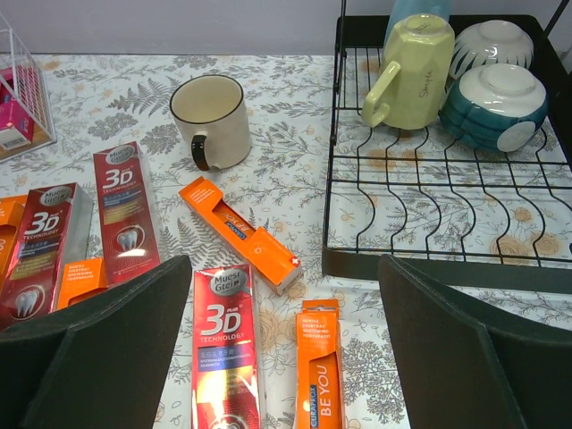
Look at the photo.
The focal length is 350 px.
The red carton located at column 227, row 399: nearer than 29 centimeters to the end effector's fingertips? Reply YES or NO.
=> YES
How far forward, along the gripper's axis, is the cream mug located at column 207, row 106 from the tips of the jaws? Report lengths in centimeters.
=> 31 centimeters
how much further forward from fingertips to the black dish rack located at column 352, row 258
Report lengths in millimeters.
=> 92 millimeters
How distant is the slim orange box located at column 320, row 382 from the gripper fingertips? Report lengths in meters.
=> 0.19 meters
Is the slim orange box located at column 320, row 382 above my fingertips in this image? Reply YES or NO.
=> NO
